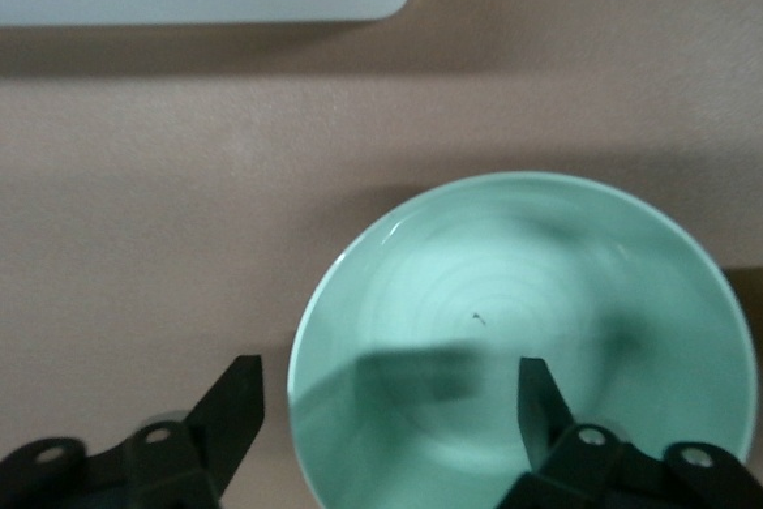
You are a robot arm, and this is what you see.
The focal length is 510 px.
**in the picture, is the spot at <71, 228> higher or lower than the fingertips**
Higher

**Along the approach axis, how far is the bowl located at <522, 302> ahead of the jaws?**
1.0 centimetres

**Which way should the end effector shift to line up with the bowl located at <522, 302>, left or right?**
Right

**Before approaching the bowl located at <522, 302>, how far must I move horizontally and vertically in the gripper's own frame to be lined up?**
Right: 4.5 centimetres / up: 2.8 centimetres

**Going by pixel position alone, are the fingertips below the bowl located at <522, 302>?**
Yes

